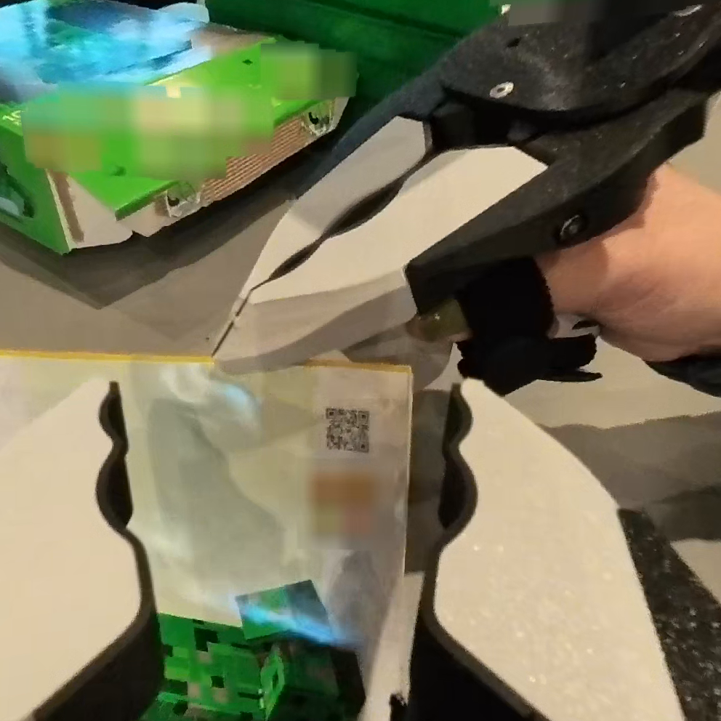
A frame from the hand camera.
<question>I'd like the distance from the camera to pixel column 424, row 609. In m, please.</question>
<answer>About 0.073 m.</answer>
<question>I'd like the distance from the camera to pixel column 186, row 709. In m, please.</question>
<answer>About 0.149 m.</answer>
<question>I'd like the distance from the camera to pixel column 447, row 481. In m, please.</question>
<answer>About 0.105 m.</answer>
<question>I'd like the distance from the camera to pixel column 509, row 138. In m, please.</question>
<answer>About 0.160 m.</answer>
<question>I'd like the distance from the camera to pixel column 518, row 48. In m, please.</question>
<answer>About 0.177 m.</answer>
